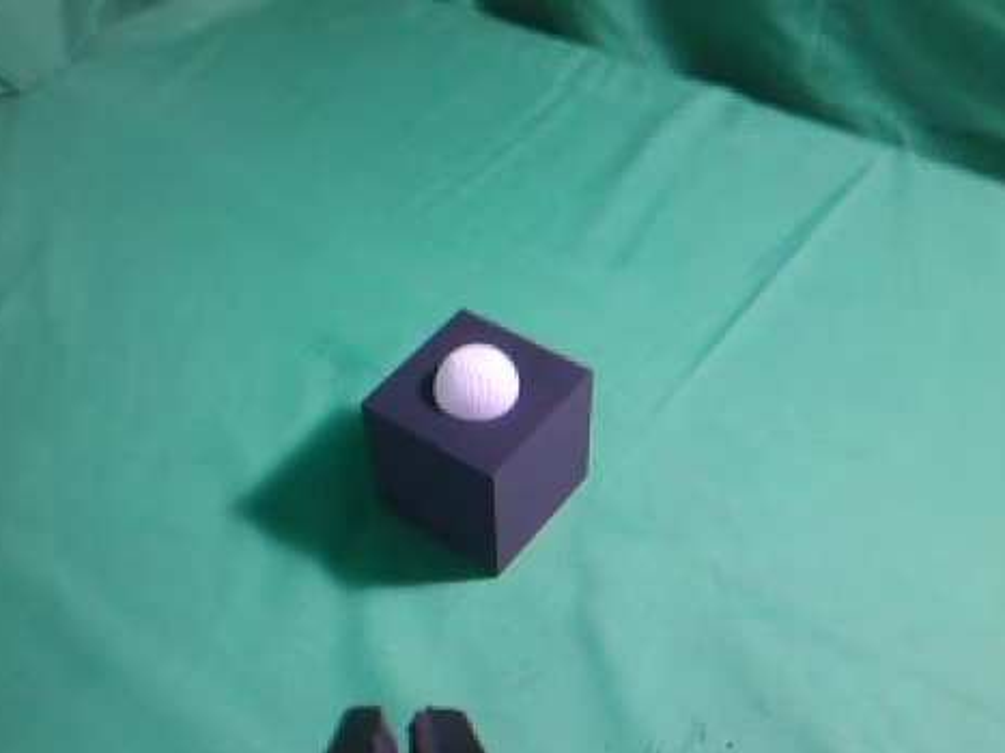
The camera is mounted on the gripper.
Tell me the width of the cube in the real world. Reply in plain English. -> It's about 110mm across.
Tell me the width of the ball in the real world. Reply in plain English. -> It's about 40mm across.
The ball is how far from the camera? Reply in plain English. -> Approximately 490mm.
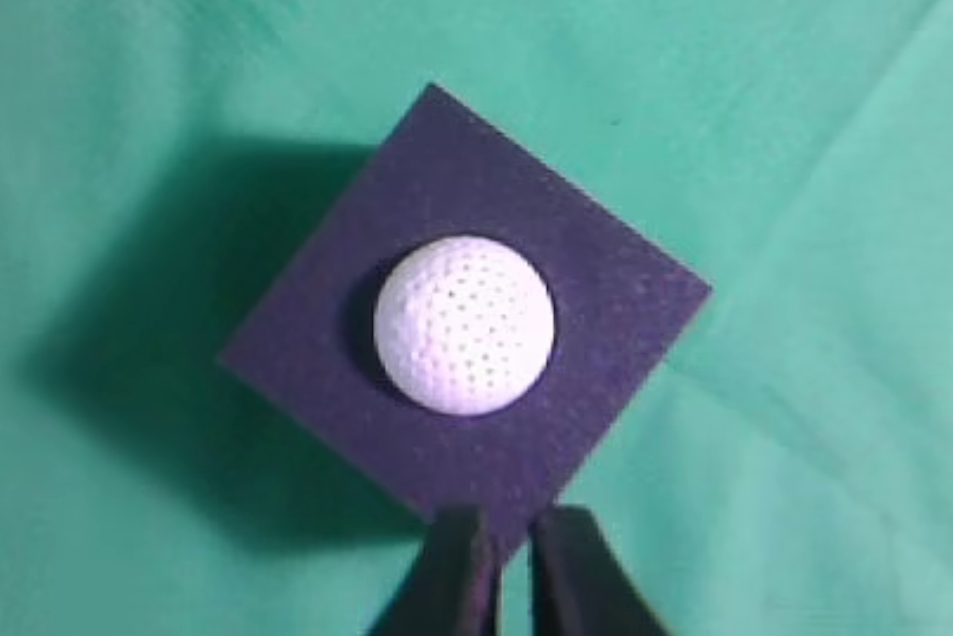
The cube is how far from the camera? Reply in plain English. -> Approximately 257mm.
